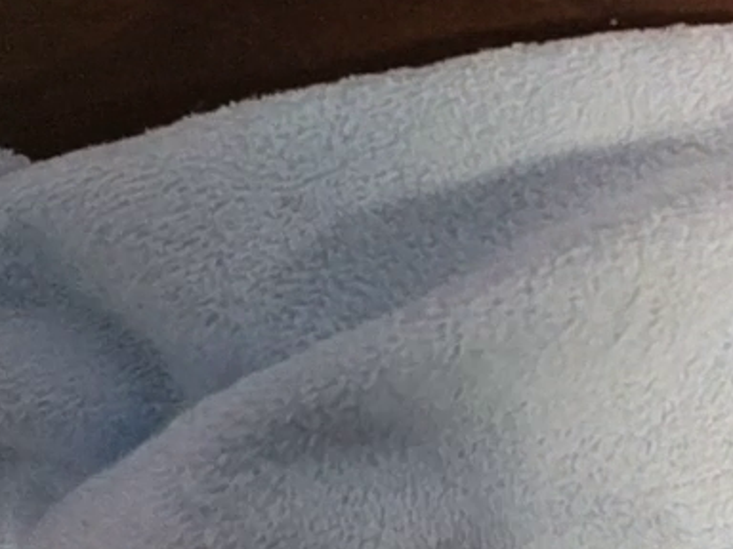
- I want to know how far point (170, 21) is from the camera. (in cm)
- roughly 13.1 centimetres
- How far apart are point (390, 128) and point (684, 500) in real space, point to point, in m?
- roughly 0.104 metres
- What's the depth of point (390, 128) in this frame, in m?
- roughly 0.124 metres
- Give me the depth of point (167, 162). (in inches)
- roughly 4.9 inches
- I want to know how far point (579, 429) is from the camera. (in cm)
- roughly 12.5 centimetres
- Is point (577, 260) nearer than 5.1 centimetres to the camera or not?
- no
